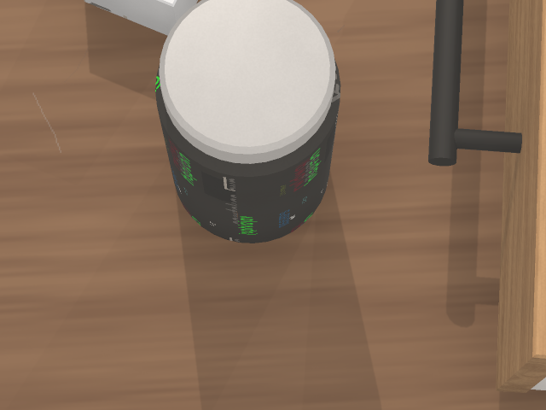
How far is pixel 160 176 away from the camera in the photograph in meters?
0.61

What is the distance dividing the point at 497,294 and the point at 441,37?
11.0 centimetres

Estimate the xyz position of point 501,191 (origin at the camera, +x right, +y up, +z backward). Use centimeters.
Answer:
(9.6, 0.6, -60.5)

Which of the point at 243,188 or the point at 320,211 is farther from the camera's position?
the point at 320,211

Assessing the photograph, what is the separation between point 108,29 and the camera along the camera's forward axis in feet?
2.05

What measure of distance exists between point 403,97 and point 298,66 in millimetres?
136

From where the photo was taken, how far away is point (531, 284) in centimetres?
50.8

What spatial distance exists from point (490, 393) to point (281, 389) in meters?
0.09

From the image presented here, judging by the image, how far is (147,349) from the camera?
0.59 metres

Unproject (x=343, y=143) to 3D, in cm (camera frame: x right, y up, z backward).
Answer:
(3.0, 2.6, -61.1)

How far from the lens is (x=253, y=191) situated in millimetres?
518

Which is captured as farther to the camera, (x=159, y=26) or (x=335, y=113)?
(x=159, y=26)

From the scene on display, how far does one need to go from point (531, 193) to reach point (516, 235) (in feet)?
0.11

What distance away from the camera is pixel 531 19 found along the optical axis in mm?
554

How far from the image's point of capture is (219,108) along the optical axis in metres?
0.48

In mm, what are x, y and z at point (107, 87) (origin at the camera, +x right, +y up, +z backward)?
(-71, 51, -617)

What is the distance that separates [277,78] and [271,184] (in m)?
0.04

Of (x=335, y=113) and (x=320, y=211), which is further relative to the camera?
(x=320, y=211)

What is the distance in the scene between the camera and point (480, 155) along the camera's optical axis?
0.61 metres

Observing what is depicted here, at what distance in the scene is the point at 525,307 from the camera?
20.31 inches

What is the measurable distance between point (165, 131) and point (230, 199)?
0.04 metres
